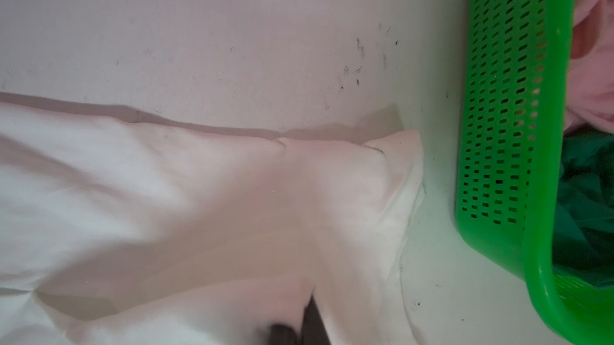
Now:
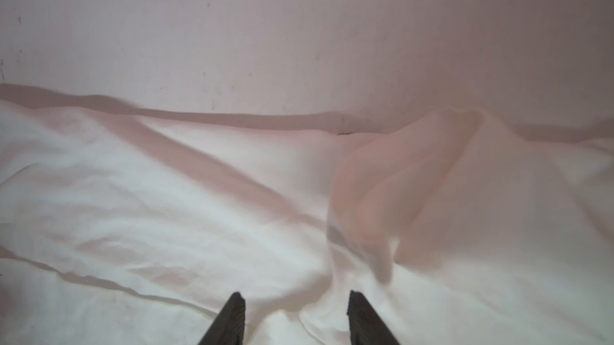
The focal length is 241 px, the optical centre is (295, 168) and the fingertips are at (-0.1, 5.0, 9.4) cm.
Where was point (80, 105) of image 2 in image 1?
out of view
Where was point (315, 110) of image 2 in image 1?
[114, 102]
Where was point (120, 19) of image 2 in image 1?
out of view
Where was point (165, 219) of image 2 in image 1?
out of view
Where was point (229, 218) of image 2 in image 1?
[13, 190]
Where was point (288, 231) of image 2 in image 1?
[79, 197]
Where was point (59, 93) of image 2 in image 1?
out of view
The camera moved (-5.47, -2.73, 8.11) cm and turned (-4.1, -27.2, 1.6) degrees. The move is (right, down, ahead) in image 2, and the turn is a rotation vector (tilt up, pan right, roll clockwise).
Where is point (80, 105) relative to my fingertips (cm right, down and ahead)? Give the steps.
In image 1: out of view, so can't triangulate
Depth by eye ~ 19.6 cm
Right of the camera ~ -17.6 cm
Down from the camera ~ -4.9 cm
From the fingertips = (right, down, depth) - fingertips = (-17.6, -4.9, 19.6) - (-0.1, 5.0, 9.4) = (-17.5, -9.9, 10.2) cm
Is that point where the fingertips would close? no
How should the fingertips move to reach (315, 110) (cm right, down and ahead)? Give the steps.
In image 1: (114, 102)
Lens distortion: small
Without the rotation = (114, 102) rotated by (4.1, 27.2, -1.6) degrees = (251, 100)
Disparity in x = 251 - 315 = -64 px
Pixels from centre = 251 - 295 = -44 px
Depth = (focal length * move right - pixels from centre * move ahead) / disparity = (241 * (-5.47) - (-44) * 8.11) / (-64) = (-1318.27 - (-356.84)) / (-64) = -961.43 / (-64) = 15.0 cm
Right of the camera ~ 1.2 cm
Down from the camera ~ -3.4 cm
From the fingertips = (right, down, depth) - fingertips = (1.2, -3.4, 15.0) - (-0.1, 5.0, 9.4) = (1.3, -8.4, 5.6) cm
Is that point where the fingertips would close? no
